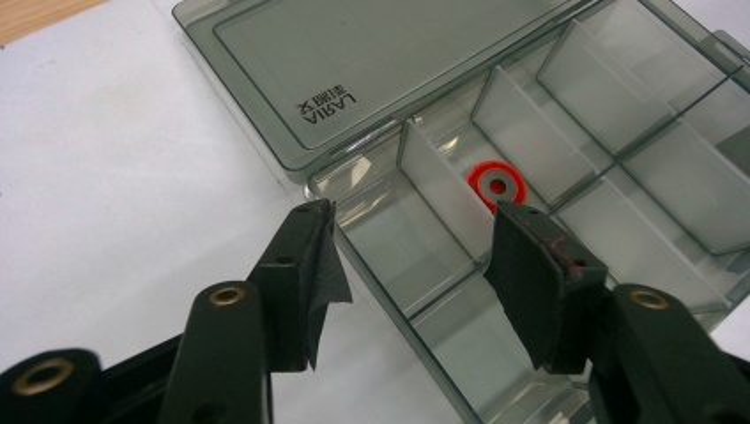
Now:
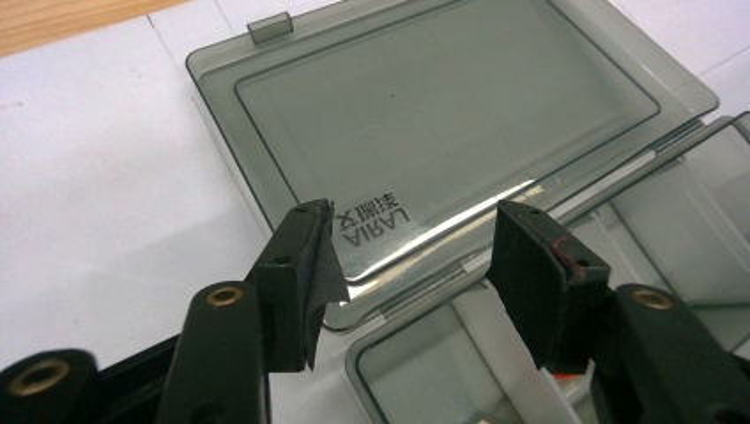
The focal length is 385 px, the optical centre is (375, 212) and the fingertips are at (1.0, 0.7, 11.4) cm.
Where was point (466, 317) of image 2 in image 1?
[415, 178]
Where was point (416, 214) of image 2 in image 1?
[361, 97]
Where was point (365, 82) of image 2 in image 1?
[319, 13]
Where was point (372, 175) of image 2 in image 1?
[326, 77]
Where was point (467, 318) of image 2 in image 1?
[417, 180]
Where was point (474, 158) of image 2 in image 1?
[412, 54]
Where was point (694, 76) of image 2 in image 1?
out of view
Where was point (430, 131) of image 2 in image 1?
[375, 41]
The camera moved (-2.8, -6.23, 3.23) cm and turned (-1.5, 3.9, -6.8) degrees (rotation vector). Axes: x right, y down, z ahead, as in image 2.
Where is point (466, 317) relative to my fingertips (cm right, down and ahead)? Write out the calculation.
Match in image 1: (415, 178)
Lens distortion: small
With the camera's turn undone = (415, 178) rotated by (1.5, -3.9, 6.8) degrees = (393, 171)
Shift in y = 171 - 317 = -146 px
Pixels from centre = 171 - 212 = -41 px
Depth = (focal length · move down - pixels from centre · move ahead) / shift = (385 · (-6.23) - (-41) · 3.23) / (-146) = (-2398.55 - (-132.43)) / (-146) = -2266.12 / (-146) = 15.5 cm
Right of the camera = (x - centre x) · depth / focal length = (466 - 375) · 15.5 / 385 = 3.7 cm
Down from the camera = (y - centre y) · depth / focal length = (317 - 212) · 15.5 / 385 = 4.2 cm
Offset = (right, down, depth) - fingertips = (3.7, 4.2, 15.5) - (1.0, 0.7, 11.4) = (2.7, 3.5, 4.1) cm
Would the fingertips close on that exact spot? no
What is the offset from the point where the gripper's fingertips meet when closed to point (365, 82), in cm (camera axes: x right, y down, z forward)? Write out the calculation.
Match in image 1: (319, 13)
Lens distortion: small
With the camera's turn undone = (319, 13) rotated by (1.5, -3.9, 6.8) degrees = (316, -9)
Shift in y = -9 - 82 = -91 px
Pixels from centre = -9 - 212 = -221 px
Depth = (focal length · move down - pixels from centre · move ahead) / shift = (385 · (-6.23) - (-221) · 3.23) / (-91) = (-2398.55 - (-713.83)) / (-91) = -1684.72 / (-91) = 18.5 cm
Right of the camera = (x - centre x) · depth / focal length = (365 - 375) · 18.5 / 385 = -0.5 cm
Down from the camera = (y - centre y) · depth / focal length = (82 - 212) · 18.5 / 385 = -6.2 cm
Offset = (right, down, depth) - fingertips = (-0.5, -6.2, 18.5) - (1.0, 0.7, 11.4) = (-1.5, -6.9, 7.1) cm
Would the fingertips close on that exact spot? no
